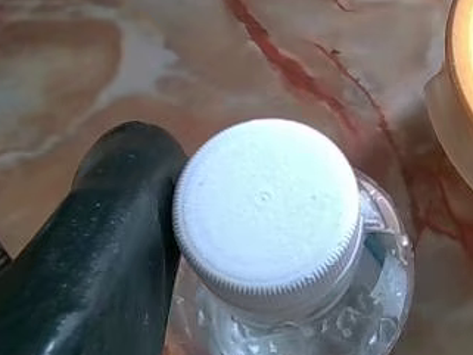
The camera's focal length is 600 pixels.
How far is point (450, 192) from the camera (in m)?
0.234
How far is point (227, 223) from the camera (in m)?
0.085
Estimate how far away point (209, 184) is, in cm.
8.8
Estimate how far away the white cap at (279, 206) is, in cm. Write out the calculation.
Physical size ~ 2.8 cm
Opposite edges: (204, 282), (338, 148)
Apparent size = sqrt((338 - 204)**2 + (282 - 148)**2) = 190 px
Depth = focal length * physical size / apparent size = 600 * 2.8 / 190 = 8.8 cm
